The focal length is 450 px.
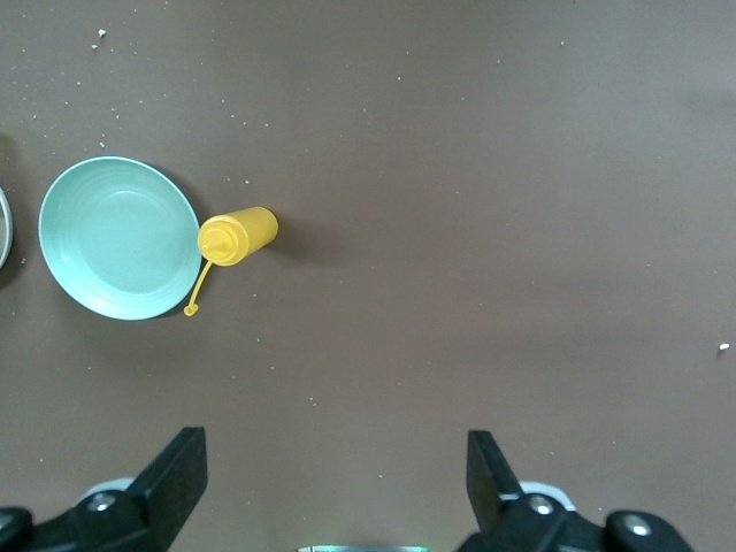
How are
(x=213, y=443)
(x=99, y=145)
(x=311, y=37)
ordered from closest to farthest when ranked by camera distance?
(x=311, y=37) < (x=99, y=145) < (x=213, y=443)

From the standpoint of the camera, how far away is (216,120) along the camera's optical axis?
0.519 metres

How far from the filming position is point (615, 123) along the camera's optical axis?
51.0cm

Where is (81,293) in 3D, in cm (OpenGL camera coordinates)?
(-36.1, -2.0, -55.0)

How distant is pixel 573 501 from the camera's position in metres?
0.628

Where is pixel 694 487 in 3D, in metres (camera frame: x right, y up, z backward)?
(0.452, -0.293, -0.618)

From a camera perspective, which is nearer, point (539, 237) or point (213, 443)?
point (539, 237)

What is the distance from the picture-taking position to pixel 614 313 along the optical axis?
0.562 metres

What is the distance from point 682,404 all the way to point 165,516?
67.4cm

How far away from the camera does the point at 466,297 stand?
561 millimetres

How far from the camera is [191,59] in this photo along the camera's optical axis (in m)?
0.505

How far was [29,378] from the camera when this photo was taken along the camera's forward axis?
602mm

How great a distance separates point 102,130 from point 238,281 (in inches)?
9.37

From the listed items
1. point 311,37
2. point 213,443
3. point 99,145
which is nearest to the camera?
point 311,37

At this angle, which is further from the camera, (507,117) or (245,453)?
(245,453)

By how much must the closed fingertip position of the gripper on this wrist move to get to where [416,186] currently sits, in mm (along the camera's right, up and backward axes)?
(65, 168, -367)

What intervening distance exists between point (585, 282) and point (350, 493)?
17.00 inches

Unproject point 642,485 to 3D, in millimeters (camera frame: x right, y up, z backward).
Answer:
(381, -292, -619)

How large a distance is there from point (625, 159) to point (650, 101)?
67 mm

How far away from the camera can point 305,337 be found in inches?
22.75

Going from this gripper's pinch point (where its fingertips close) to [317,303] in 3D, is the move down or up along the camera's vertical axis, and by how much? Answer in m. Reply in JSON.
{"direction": "up", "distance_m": 0.028}

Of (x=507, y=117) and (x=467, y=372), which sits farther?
(x=467, y=372)

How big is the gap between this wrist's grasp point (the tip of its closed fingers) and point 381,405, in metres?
0.449

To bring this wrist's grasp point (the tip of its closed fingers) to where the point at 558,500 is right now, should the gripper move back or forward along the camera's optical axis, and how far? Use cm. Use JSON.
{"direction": "back", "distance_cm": 5.8}

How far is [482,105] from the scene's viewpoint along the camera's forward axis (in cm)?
50.9

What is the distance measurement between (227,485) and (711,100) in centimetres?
78.7
